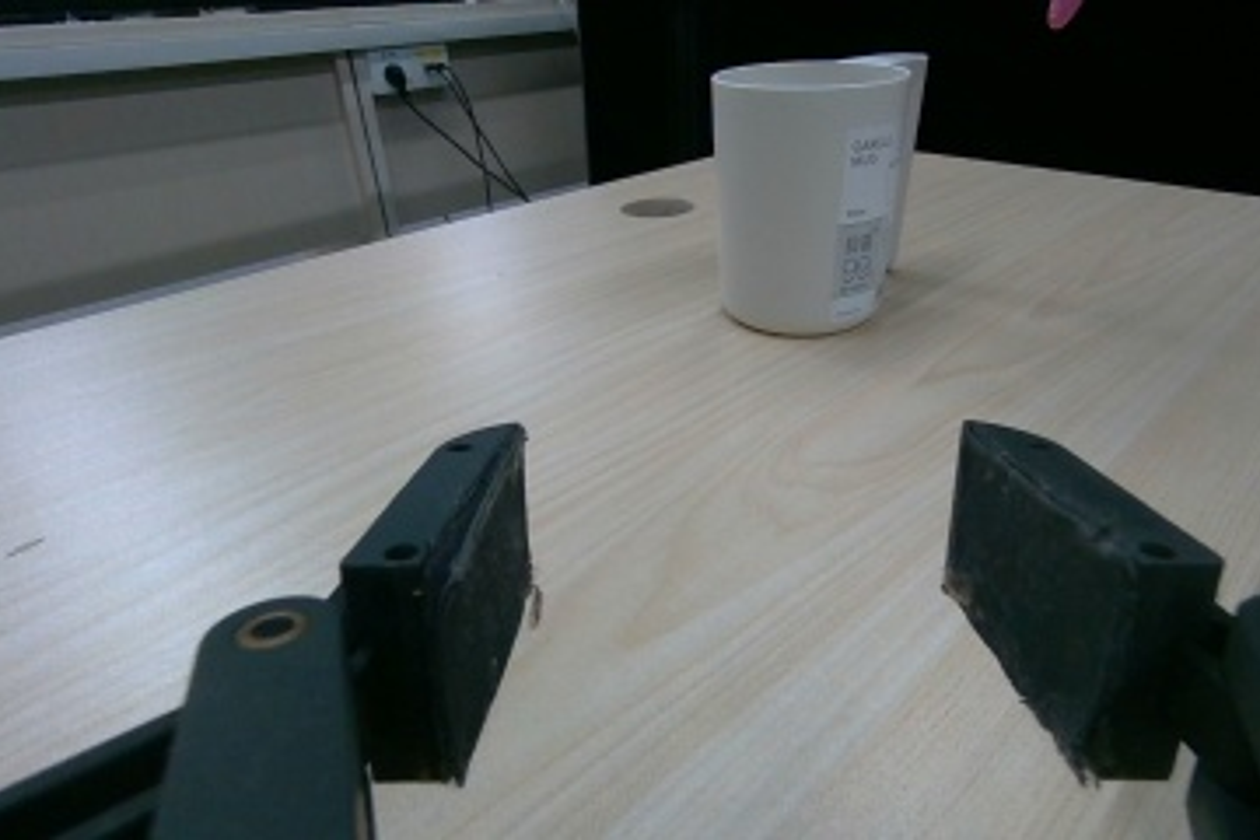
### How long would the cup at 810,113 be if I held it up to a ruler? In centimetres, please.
Roughly 11.6 cm

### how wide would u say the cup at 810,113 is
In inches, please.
Roughly 2.6 in

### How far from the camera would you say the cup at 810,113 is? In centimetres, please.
Roughly 26.3 cm

